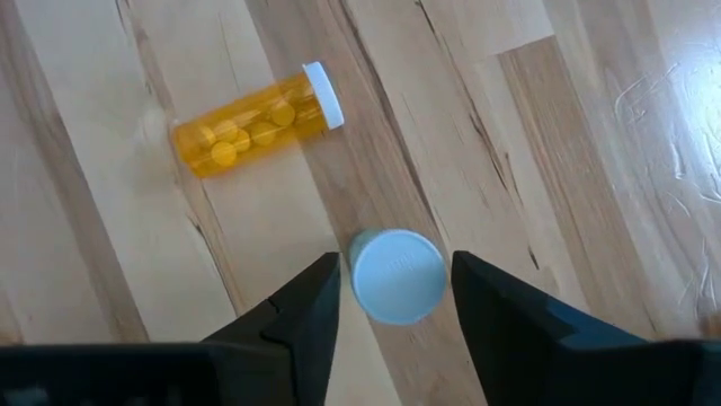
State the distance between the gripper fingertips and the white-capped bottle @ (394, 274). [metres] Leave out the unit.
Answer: 0.009
